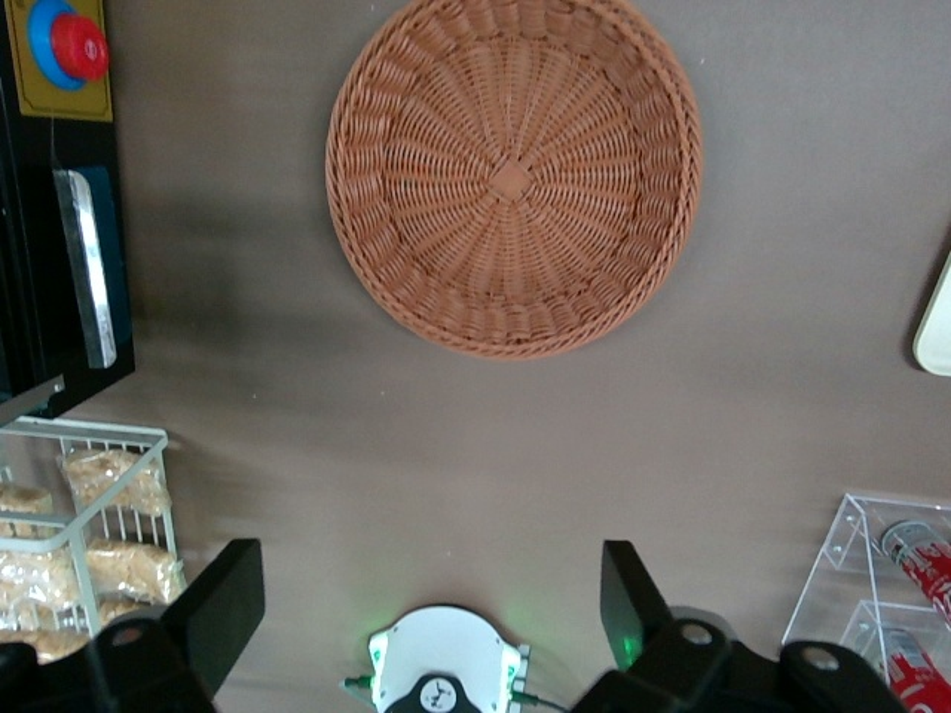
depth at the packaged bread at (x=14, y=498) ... 56.9cm
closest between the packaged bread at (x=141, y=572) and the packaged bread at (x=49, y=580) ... The packaged bread at (x=49, y=580)
